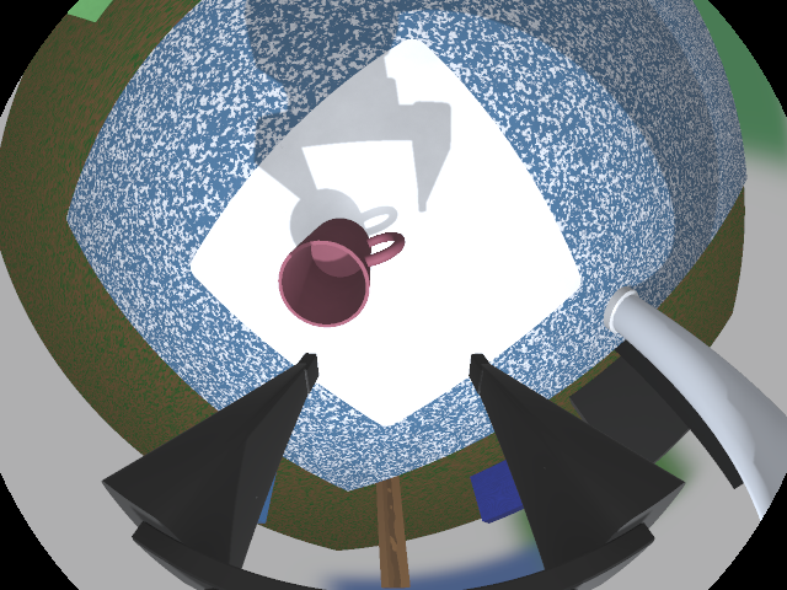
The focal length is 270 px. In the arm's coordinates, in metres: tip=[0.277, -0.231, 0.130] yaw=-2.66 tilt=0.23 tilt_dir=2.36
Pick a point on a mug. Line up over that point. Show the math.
Mug: at (333, 272)
Spot straight below the gripper: (381, 253)
Offset right in the image ≈ -0.058 m
Offset up in the image ≈ -0.020 m
Image right, in the arm's axes = (cos(yaw), sin(yaw)) = (cos(-2.66), sin(-2.66)) = (-0.886, -0.463)
Image up, in the arm's axes = (-sin(yaw), cos(yaw)) = (0.463, -0.886)
Move = offset right · image right + offset up · image up = -0.058 · (-0.886, -0.463) + (-0.020) · (0.463, -0.886) = (0.042, 0.045) m
Goal = tip + move = (0.277, -0.231) + (0.042, 0.045) = (0.319, -0.186) m
Distance to move = √(0.042² + 0.045²) = 0.062 m
Lined up before the move (within 0.02 m)? 0.062 ≥ 0.02, so no
